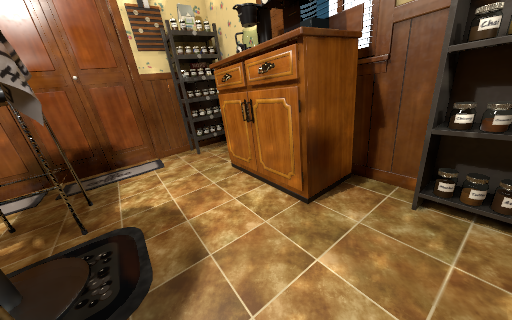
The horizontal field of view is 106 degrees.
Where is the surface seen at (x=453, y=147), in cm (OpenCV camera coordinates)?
(90.0, -5.7, 87.8)

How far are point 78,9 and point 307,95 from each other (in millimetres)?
2159

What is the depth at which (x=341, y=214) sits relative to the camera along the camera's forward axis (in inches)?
38.19

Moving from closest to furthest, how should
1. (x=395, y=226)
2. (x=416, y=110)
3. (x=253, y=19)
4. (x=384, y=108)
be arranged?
(x=395, y=226) < (x=416, y=110) < (x=384, y=108) < (x=253, y=19)

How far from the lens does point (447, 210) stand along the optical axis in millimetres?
904

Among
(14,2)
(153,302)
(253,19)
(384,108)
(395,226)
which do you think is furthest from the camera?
(14,2)

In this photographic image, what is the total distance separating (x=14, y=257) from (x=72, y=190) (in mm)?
845

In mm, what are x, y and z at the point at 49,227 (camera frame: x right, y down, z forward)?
(-1278, 418, 1192)

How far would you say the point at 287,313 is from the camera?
1.916 ft

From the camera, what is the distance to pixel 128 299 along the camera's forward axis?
2.252ft

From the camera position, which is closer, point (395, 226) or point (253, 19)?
point (395, 226)

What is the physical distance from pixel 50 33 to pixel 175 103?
107.5 centimetres

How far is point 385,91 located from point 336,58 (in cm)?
34.5

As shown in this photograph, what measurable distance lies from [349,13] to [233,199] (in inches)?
48.07

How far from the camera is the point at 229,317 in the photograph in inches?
23.37

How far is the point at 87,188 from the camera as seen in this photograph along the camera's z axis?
5.540ft

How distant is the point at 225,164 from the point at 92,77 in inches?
58.17

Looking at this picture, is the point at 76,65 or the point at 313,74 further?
the point at 76,65

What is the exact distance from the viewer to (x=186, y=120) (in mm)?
2312

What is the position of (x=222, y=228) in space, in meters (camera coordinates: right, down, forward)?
(-0.171, 0.350, 0.983)

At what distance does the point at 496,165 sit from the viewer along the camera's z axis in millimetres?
790

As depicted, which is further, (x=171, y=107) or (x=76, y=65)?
(x=171, y=107)

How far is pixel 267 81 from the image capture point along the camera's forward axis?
1018mm
